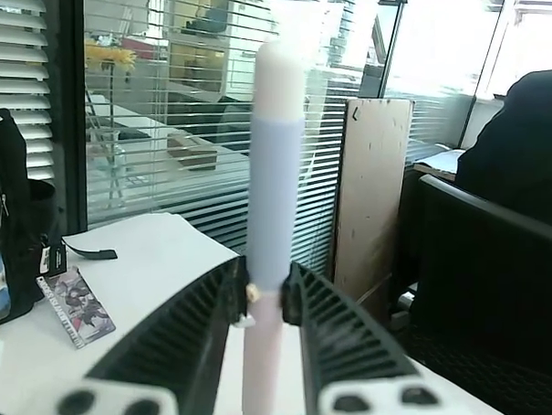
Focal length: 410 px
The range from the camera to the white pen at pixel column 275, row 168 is 11 cm.
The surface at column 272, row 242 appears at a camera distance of 11 cm.
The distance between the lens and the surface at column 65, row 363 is 45 cm.
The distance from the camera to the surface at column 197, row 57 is 88 cm.
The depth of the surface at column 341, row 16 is 121 cm.
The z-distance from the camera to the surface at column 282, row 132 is 10 cm.
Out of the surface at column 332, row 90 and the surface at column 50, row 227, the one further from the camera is the surface at column 332, row 90.
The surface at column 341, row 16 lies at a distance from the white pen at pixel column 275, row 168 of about 125 cm.
